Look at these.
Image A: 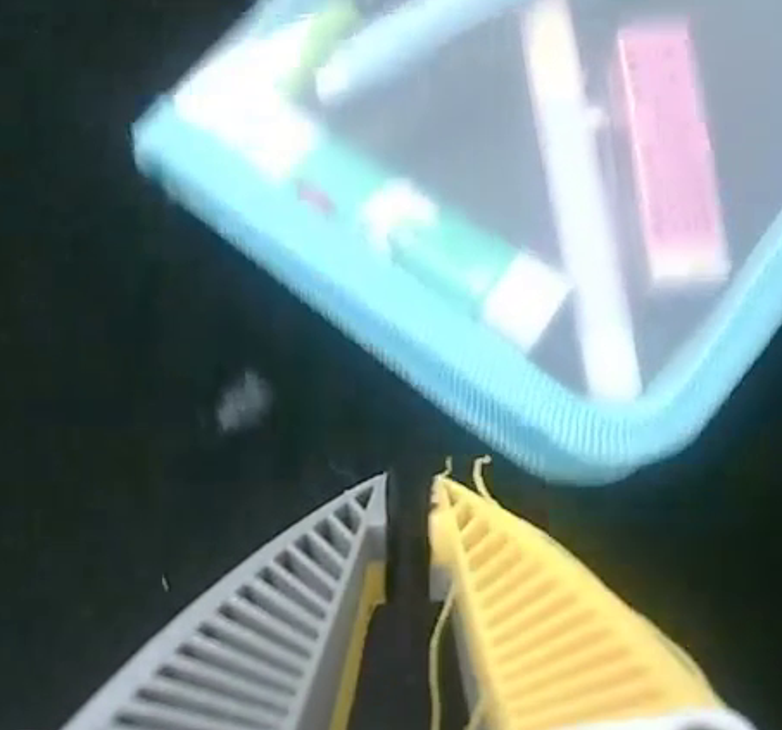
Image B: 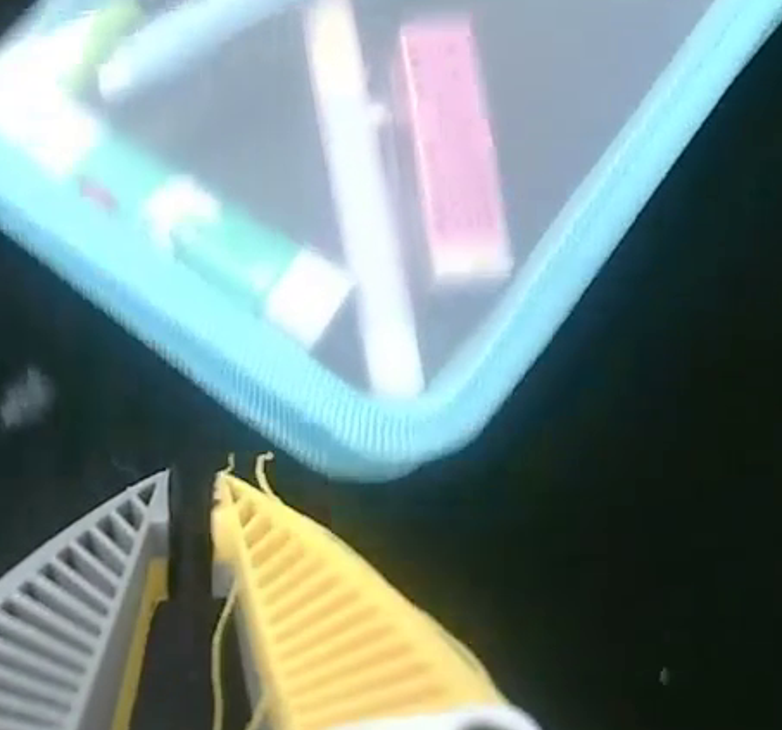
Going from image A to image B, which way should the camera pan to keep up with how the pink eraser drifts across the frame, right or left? Left
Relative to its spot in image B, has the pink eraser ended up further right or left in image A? Right
